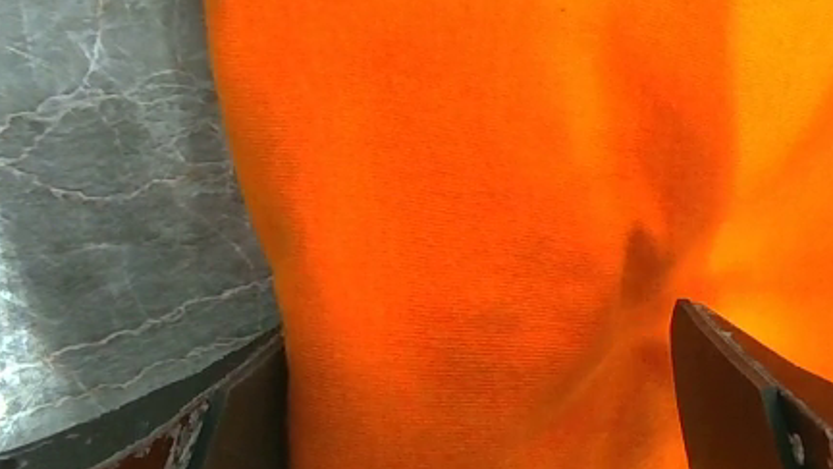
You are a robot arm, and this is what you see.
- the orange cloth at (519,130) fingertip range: 40 mm
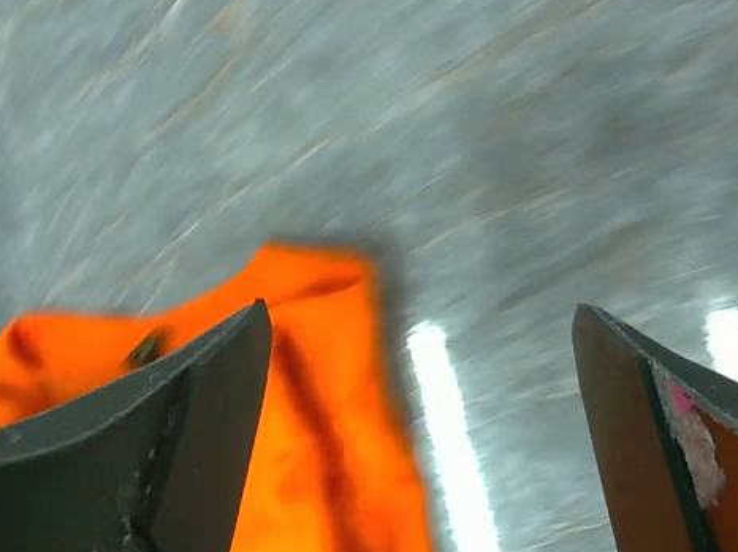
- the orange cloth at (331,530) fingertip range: 121 mm
